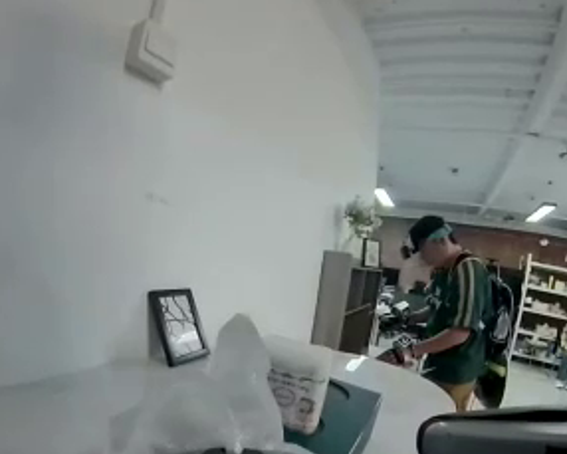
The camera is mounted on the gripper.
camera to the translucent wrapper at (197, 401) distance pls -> It's roughly 3.7 in from the lens.
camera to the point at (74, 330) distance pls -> It's roughly 15.2 in from the lens.
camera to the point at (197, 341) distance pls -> It's roughly 22.2 in from the lens.
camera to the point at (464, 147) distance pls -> It's roughly 128.5 in from the lens.
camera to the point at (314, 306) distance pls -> It's roughly 50.5 in from the lens.
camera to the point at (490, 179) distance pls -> It's roughly 151.2 in from the lens.
